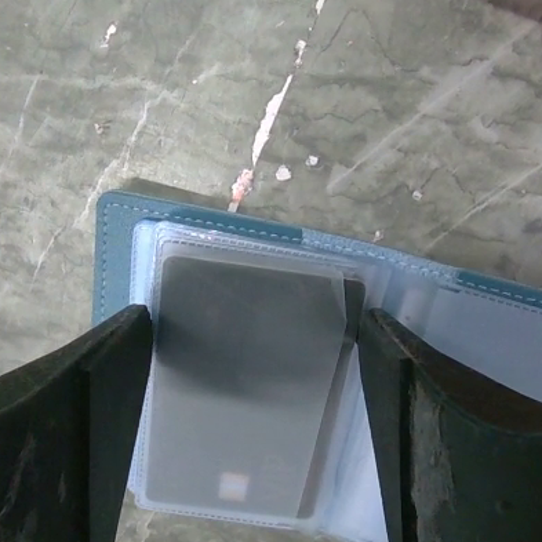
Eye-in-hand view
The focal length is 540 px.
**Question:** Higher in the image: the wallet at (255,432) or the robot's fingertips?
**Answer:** The robot's fingertips

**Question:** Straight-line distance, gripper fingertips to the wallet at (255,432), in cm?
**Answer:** Around 3.6 cm

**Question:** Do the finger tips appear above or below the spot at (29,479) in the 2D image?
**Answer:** Above

